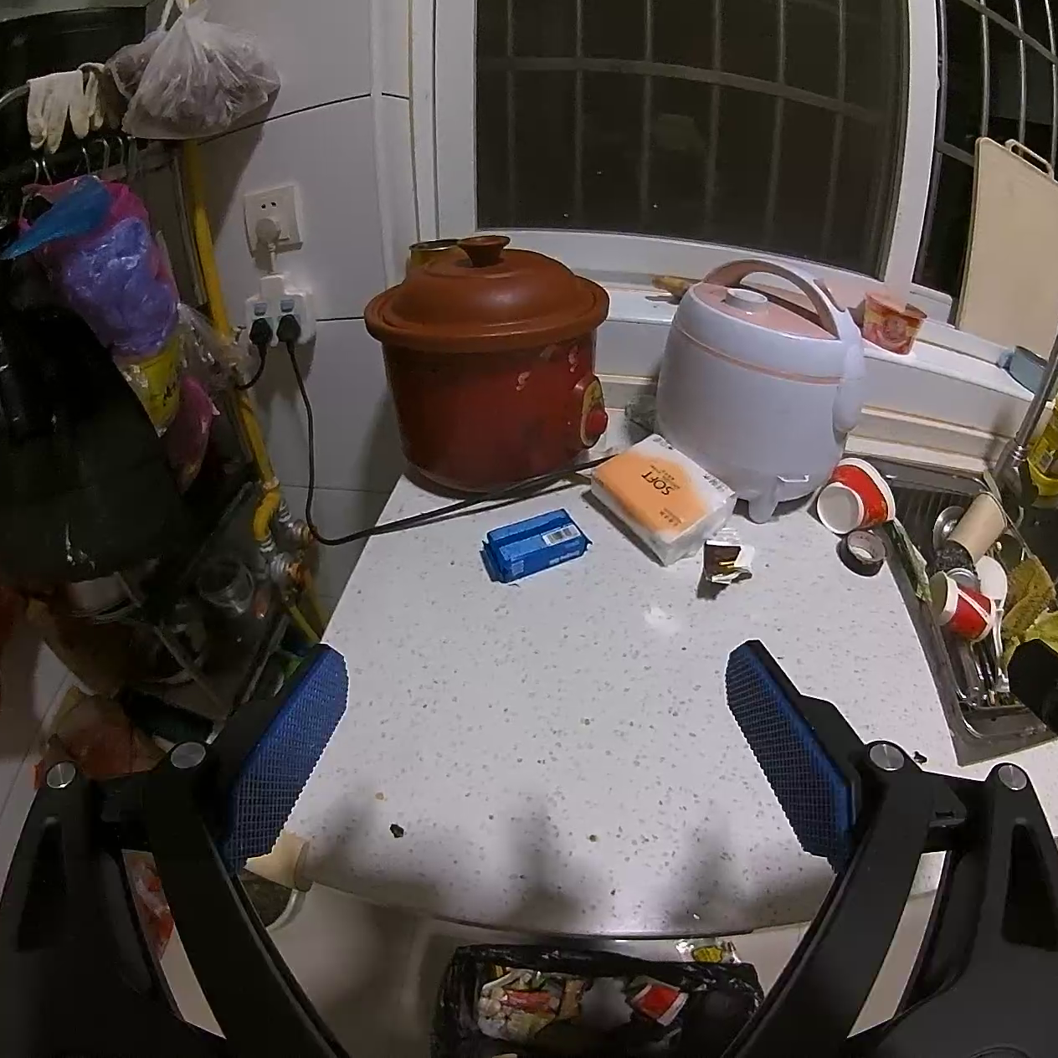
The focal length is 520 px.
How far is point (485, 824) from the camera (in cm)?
27.5
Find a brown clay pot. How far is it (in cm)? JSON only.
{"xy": [490, 372], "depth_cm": 41.0}
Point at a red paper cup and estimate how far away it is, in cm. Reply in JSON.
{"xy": [859, 494], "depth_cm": 45.1}
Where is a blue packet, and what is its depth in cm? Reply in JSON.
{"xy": [534, 544], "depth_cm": 42.8}
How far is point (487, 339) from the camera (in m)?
0.383
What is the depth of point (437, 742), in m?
0.318
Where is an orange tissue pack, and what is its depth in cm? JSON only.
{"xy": [662, 498], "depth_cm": 44.6}
